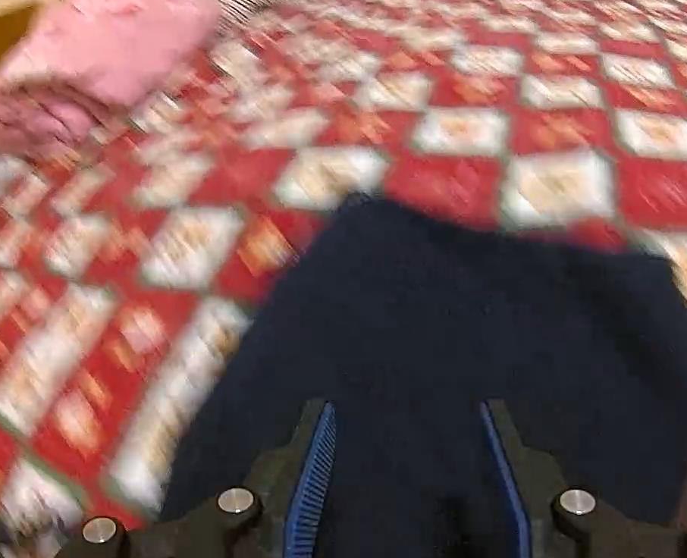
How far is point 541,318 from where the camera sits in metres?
0.187

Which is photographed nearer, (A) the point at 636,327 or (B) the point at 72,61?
(A) the point at 636,327

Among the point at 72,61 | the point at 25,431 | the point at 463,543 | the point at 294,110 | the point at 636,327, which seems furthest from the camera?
the point at 72,61

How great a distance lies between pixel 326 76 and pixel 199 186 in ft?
0.872

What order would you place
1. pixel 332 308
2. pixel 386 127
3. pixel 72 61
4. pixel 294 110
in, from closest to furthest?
1. pixel 332 308
2. pixel 386 127
3. pixel 294 110
4. pixel 72 61

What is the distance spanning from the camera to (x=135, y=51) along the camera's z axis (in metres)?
0.768

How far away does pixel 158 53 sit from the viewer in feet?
2.671

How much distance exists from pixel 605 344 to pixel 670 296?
40 mm

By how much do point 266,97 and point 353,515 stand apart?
0.564 meters

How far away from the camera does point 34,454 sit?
26.8cm

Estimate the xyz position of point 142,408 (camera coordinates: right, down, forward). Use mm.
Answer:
(-134, 82, 277)

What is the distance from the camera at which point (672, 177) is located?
28.5 centimetres

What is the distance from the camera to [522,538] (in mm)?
67

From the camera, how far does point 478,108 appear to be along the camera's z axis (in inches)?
17.34

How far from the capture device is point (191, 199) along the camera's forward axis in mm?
431

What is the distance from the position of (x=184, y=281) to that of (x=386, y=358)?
21.7 centimetres

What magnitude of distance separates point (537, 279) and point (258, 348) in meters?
0.134

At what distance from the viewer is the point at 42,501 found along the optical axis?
0.768 feet

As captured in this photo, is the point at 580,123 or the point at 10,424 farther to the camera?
the point at 580,123

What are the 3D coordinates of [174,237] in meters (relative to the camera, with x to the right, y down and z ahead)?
(-0.152, -0.037, 0.398)

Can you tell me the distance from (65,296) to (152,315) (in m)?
0.141

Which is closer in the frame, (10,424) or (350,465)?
(350,465)

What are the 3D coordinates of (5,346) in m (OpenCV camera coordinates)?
(-0.340, 0.062, 0.372)
